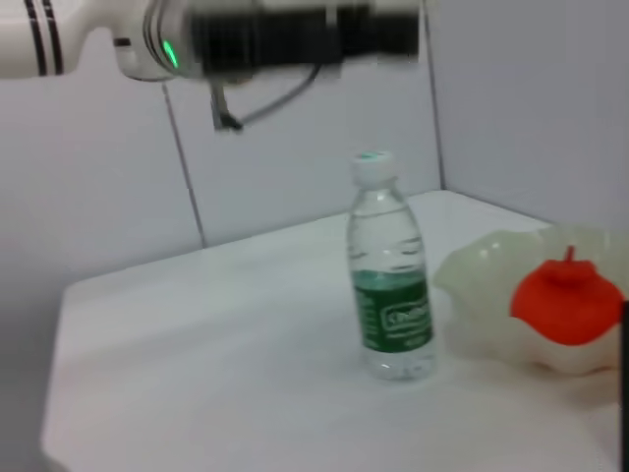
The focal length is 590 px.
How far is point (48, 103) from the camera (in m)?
0.77
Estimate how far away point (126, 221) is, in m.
0.84
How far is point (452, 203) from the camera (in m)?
0.90
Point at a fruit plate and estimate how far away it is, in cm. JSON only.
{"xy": [491, 296], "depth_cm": 54.8}
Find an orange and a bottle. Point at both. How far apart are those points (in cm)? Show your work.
Orange: pixel (565, 300), depth ~ 44.9 cm
Bottle: pixel (392, 268), depth ~ 43.8 cm
Difference across the image ~ 13.2 cm
Depth difference = 44.9 - 43.8 = 1.1 cm
Straight-line distance = sqrt(difference across the image**2 + depth difference**2) = sqrt(13.2**2 + 1.1**2) = 13.2 cm
